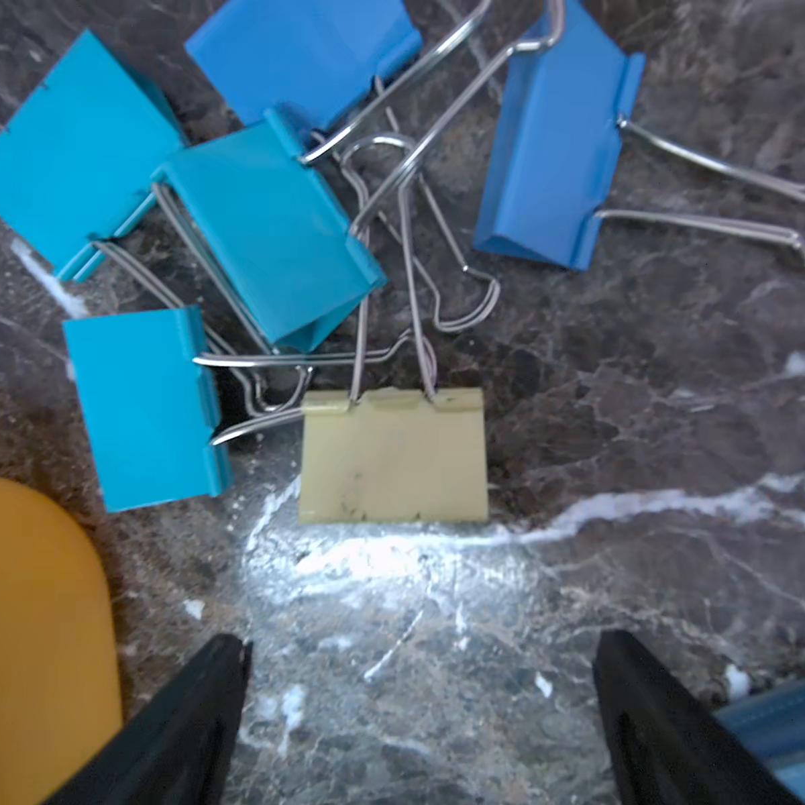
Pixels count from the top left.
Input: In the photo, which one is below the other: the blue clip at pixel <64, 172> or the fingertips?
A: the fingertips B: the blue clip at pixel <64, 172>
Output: A
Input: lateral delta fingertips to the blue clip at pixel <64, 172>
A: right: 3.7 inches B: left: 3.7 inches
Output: B
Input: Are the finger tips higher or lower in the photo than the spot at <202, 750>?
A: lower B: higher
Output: B
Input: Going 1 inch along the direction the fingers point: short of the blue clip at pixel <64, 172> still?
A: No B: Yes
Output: B
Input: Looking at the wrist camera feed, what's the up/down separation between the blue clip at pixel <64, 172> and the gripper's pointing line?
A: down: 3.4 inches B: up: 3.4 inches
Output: B
